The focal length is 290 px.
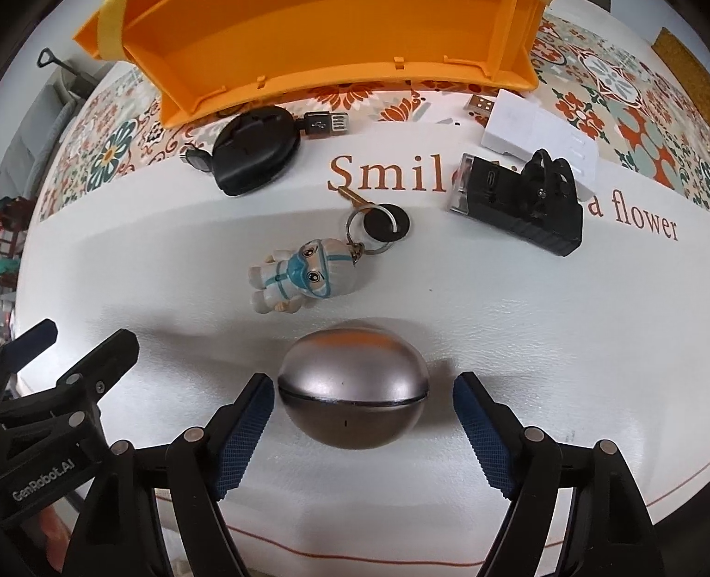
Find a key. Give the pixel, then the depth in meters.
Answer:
[382, 221], 0.135 meters

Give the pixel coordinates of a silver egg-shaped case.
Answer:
[352,390]

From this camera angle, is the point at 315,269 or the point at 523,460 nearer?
the point at 523,460

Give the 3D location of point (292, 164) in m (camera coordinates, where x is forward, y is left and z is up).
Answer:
(0.156, 0.037, 0.073)

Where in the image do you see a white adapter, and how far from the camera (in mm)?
(535, 131), 122 mm

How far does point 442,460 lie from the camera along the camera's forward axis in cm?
11.6

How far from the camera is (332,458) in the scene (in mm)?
123

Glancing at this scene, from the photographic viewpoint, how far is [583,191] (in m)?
0.12

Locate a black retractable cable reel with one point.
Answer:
(253, 152)

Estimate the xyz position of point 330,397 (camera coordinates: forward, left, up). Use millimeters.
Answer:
(101, 9, -41)

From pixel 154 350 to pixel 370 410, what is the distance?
0.14 metres

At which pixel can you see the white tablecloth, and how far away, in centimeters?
(521, 353), 12.0 centimeters

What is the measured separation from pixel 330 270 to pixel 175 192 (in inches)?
5.75

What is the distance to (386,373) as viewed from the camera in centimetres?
10.1

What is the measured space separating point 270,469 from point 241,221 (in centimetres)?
13.9

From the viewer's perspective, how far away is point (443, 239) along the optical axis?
0.14 m

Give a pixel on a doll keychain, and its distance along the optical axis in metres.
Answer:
[304,275], 0.116 metres

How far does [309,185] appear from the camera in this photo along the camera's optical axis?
15.1cm

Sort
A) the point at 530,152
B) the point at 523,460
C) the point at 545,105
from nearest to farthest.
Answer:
1. the point at 523,460
2. the point at 530,152
3. the point at 545,105

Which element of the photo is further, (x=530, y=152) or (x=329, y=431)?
(x=530, y=152)

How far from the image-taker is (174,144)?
181mm

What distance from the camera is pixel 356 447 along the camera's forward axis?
10.3cm

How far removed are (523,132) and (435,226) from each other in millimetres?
81
